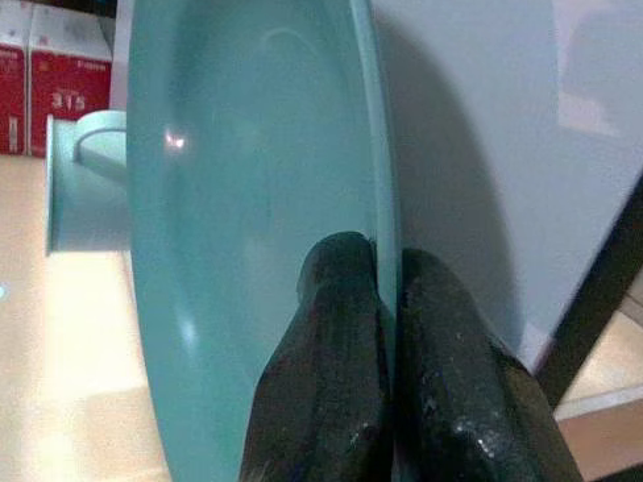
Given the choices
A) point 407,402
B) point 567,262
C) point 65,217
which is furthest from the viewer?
point 65,217

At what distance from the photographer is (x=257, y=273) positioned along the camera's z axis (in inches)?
7.22

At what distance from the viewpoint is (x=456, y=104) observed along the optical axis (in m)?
0.118

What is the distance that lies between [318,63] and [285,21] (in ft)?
0.076

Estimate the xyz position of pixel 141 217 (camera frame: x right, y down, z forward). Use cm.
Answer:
(-8.8, -1.1, 26.4)

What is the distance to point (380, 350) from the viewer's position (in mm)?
65

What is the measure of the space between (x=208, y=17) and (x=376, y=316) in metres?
0.147

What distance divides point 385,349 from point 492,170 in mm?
54

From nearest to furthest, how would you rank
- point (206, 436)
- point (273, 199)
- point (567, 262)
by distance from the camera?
point (567, 262), point (273, 199), point (206, 436)

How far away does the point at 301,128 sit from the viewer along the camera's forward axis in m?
0.138

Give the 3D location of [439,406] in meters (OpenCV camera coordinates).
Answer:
(0.013, 0.018, 0.060)

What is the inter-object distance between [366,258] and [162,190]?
0.194 m

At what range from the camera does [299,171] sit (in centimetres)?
14.3

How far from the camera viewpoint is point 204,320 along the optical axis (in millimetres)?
235

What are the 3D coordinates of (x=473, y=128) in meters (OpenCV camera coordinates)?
(0.033, -0.024, 0.113)

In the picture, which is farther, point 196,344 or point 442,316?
point 196,344

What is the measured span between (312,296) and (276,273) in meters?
0.096

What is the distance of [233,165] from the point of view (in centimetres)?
18.9

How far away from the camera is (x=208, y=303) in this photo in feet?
0.764

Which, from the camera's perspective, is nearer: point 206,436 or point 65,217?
point 206,436

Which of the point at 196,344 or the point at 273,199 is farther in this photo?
the point at 196,344

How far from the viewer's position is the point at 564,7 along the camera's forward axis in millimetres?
94

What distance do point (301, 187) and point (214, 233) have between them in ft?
0.282
